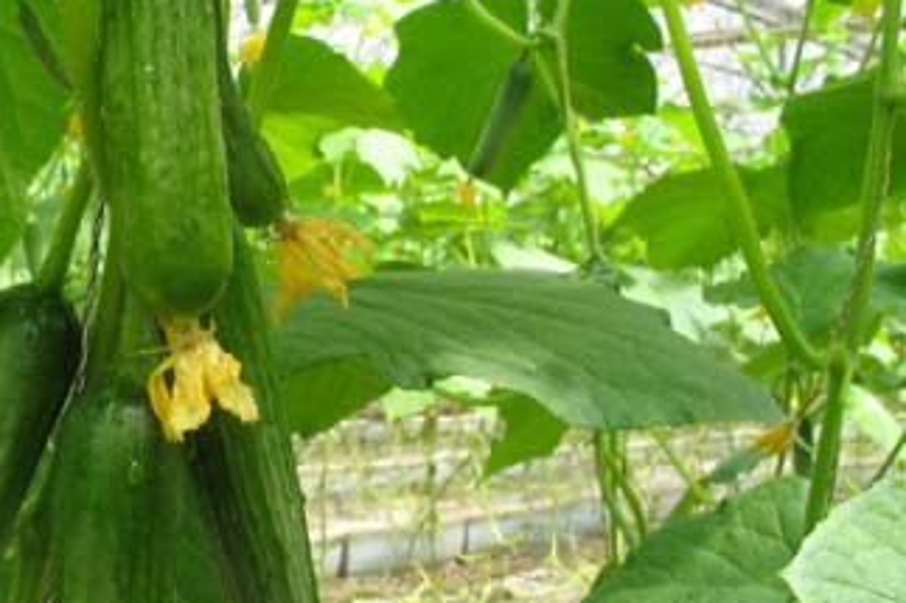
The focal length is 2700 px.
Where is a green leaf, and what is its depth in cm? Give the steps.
Pixel: (506, 349)
Endpoints: (281, 332), (775, 405)
Span in pixels = sqrt((775 - 281)^2 + (405 - 332)^2) = 499 px
Real span: about 16.0 cm
Depth = focal length * real span / span in pixels = 2700 * 16.0 / 499 = 86.6 cm
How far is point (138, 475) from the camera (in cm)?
65.7
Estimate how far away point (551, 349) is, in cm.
85.9
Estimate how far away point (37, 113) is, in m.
1.115
